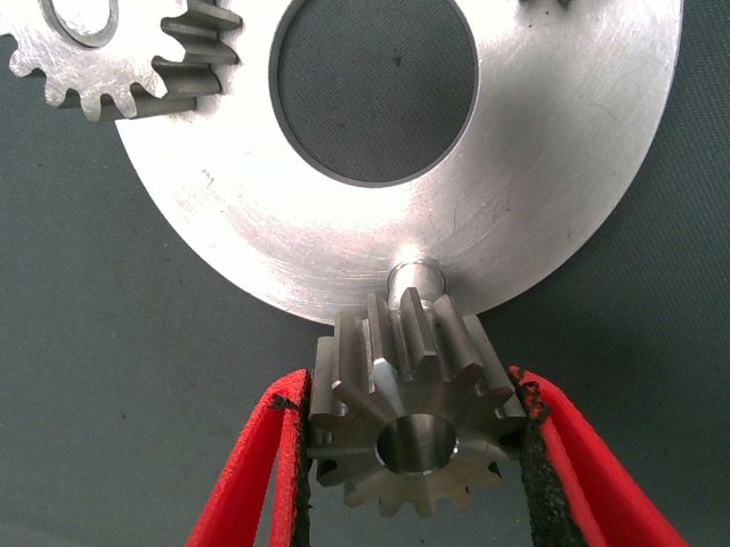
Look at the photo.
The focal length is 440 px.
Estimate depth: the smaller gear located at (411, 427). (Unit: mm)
88 millimeters

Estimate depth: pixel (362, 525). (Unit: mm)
181 millimeters

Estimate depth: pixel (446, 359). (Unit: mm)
82 millimeters

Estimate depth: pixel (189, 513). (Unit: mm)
188 millimeters

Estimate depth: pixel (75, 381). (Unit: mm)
167 millimeters

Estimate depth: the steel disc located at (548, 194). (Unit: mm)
118 millimeters

